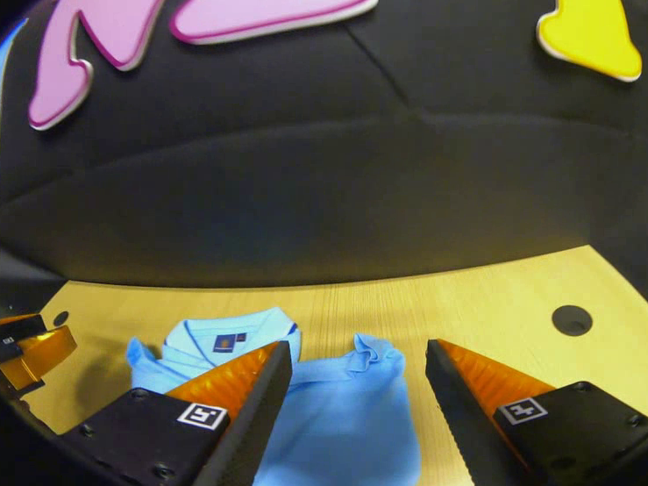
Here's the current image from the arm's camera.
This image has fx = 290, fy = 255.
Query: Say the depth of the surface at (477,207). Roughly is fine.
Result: That's 26 cm.
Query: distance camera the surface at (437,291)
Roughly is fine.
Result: Estimated at 31 cm.
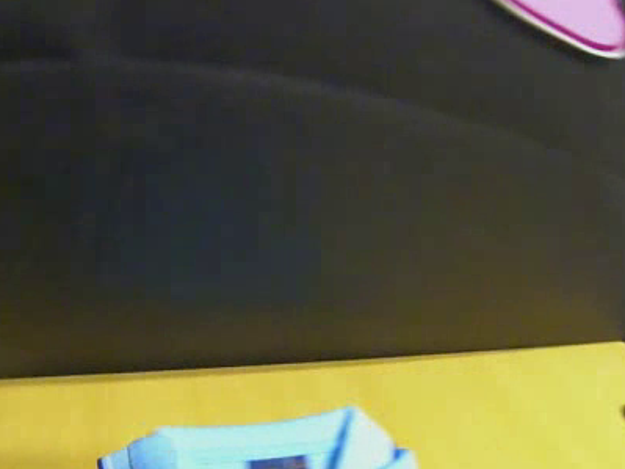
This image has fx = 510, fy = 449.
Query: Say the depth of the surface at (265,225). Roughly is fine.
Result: That's 26 cm.
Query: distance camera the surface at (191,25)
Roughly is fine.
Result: Estimated at 19 cm.
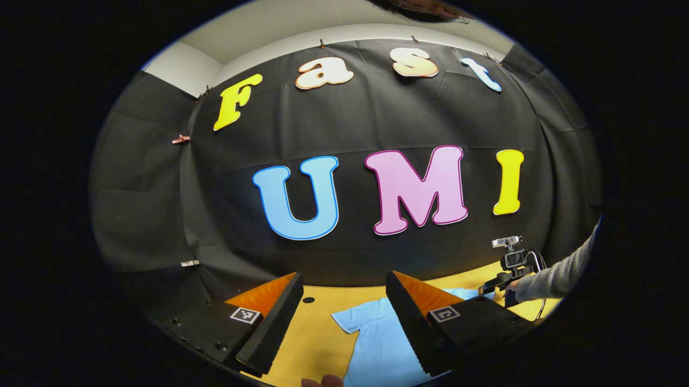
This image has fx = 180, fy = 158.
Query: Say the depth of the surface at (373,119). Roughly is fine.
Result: That's 54 cm.
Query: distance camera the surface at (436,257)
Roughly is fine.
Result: Estimated at 58 cm.
